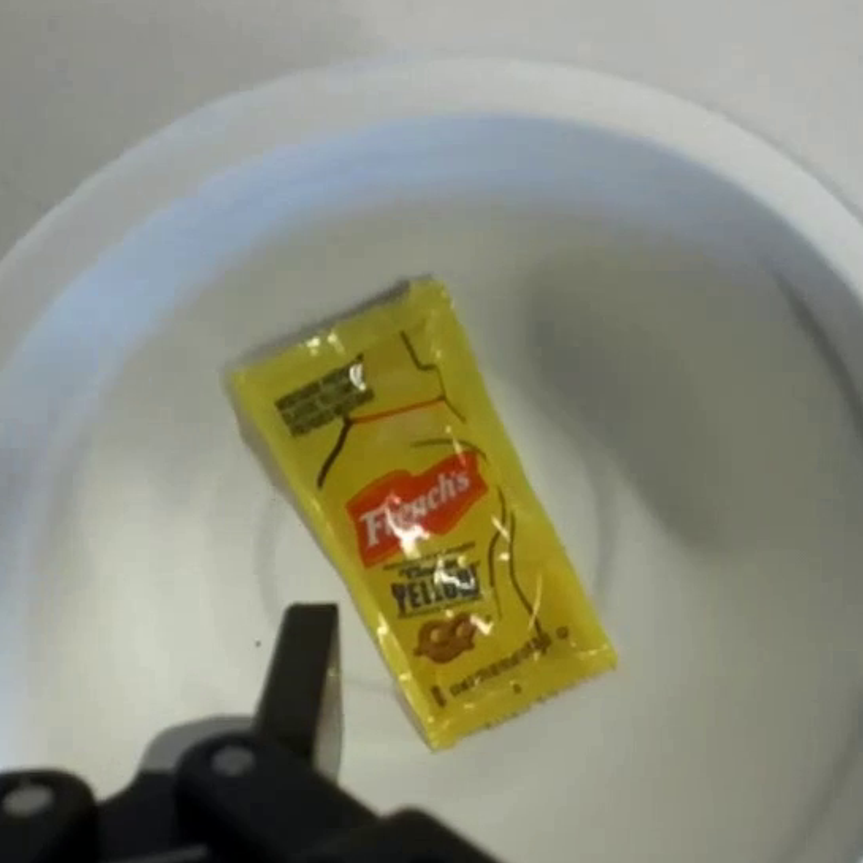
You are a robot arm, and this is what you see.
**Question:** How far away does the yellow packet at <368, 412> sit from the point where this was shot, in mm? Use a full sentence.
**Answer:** The range from the camera to the yellow packet at <368, 412> is 194 mm.

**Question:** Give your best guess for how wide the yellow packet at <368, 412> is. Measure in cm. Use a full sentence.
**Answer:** A gripper closing on the yellow packet at <368, 412> needs an opening of about 3.7 cm.

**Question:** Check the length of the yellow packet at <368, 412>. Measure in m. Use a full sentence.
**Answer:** The object referred to as the yellow packet at <368, 412> is roughly 0.079 m long.

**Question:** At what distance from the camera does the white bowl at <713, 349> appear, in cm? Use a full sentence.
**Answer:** In camera coordinates, the white bowl at <713, 349> has a depth of 19.5 cm.

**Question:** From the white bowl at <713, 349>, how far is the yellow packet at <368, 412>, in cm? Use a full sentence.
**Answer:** The real-world distance between the white bowl at <713, 349> and the yellow packet at <368, 412> is approximately 5.9 cm.

